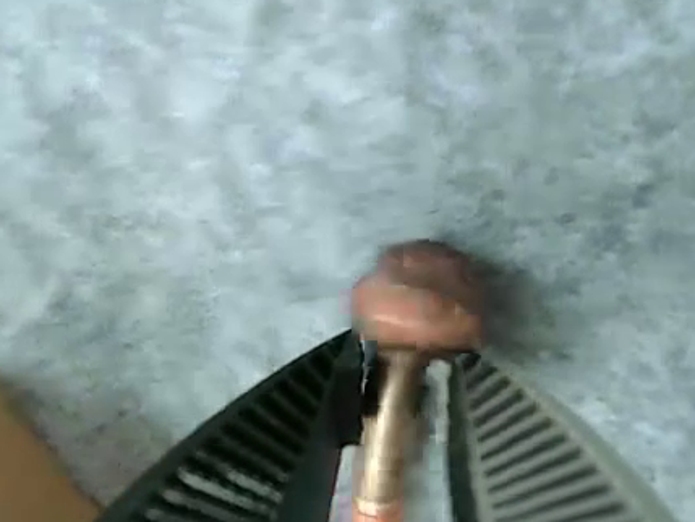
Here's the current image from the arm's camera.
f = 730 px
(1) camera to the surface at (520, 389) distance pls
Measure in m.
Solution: about 0.109 m
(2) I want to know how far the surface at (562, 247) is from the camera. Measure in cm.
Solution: about 13.5 cm
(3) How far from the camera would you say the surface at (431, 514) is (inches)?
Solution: about 6.7 in
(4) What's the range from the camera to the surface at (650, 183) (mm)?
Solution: about 126 mm
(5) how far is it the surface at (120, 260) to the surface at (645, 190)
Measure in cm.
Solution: about 10.9 cm
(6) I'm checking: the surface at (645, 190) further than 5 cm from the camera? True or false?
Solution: true
